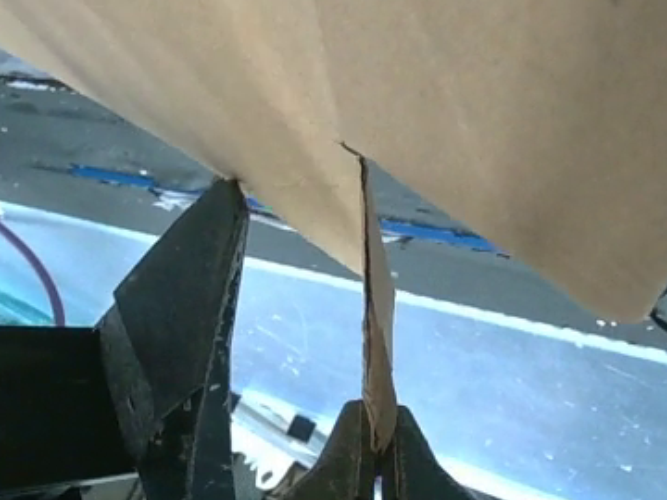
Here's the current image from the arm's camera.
- Need depth of point (302, 404) from the camera.
- ~65.8 cm
- Point (556, 480) is how far from point (302, 404)?
- ~25.8 cm
- Okay, how far behind point (525, 391) does point (556, 480) sit?
- ~11.6 cm
- At what distance from the camera does point (434, 236) appear?
- ~25.7 cm
- Please identify which of point (256, 386) and point (210, 460) is nearest the camera.
- Point (210, 460)
- distance camera point (617, 465)
- ~39.4 cm
- Estimate how far point (525, 391) lies from point (210, 460) in the physical scene.
- ~21.0 cm
